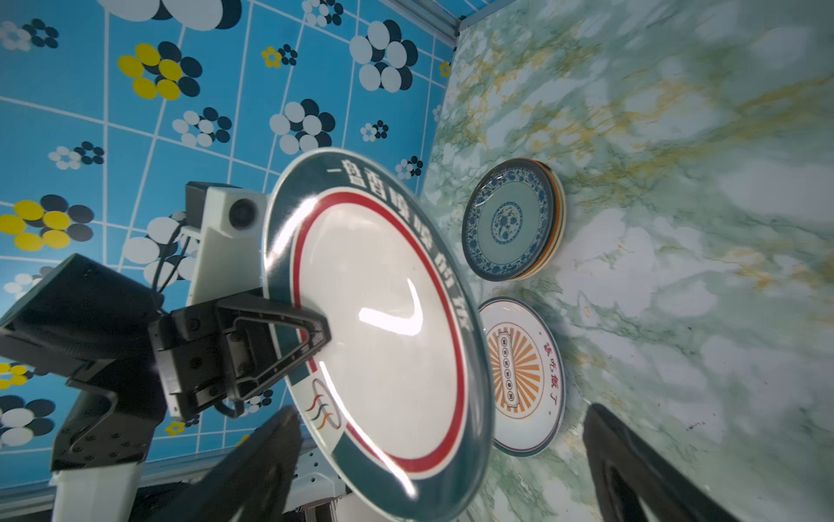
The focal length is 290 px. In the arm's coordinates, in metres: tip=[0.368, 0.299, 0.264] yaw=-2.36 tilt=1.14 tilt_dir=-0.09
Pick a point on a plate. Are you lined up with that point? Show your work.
Plate: at (525, 359)
Where the gripper would land if lowered straight down: (690, 383)
Offset right in the picture ≈ -0.155 m
Offset up in the picture ≈ 0.014 m
Picture right, in the arm's axes = (cos(yaw), sin(yaw)) = (cos(-2.36), sin(-2.36)) = (-0.710, -0.704)
Picture up, in the arm's axes = (-sin(yaw), cos(yaw)) = (0.704, -0.710)
Move = offset right · picture right + offset up · picture up = -0.155 · (-0.710, -0.704) + 0.014 · (0.704, -0.710) = (0.120, 0.099) m
Goal = tip + move = (0.368, 0.299) + (0.120, 0.099) = (0.488, 0.398) m
Length of the move = √(0.120² + 0.099²) = 0.156 m
Lined up (within 0.02 m)? 0.156 ≥ 0.02, so no
